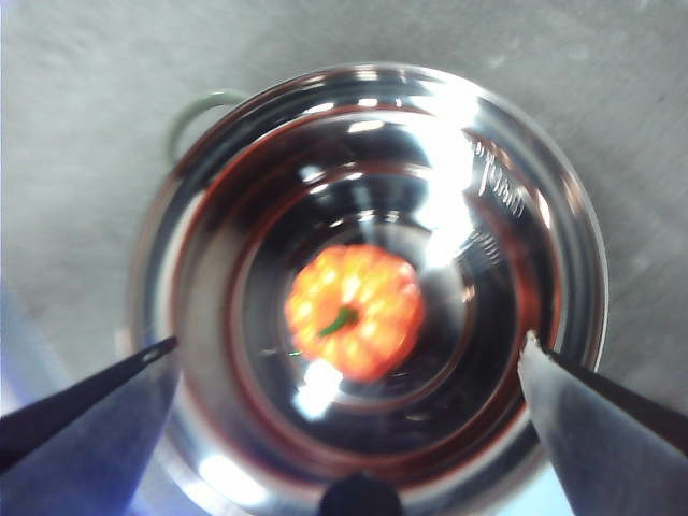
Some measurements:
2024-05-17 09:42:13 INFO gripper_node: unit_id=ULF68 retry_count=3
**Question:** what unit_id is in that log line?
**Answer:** The unit_id is ULF68.

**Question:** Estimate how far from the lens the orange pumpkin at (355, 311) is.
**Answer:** approx. 26.3 centimetres

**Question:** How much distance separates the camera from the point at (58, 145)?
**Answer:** approx. 45.9 centimetres

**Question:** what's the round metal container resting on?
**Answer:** A grey surface.

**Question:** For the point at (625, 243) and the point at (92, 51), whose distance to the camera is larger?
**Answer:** the point at (92, 51)

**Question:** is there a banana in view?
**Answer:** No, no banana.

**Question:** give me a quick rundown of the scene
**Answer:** A shiny metal bowl or pot sits on a grey surface with a small orange pumpkin-like item with a green stem inside it. Two gripper fingers come in from the lower left and lower right. The image is a bit blurry, with bright reflections on the metal.

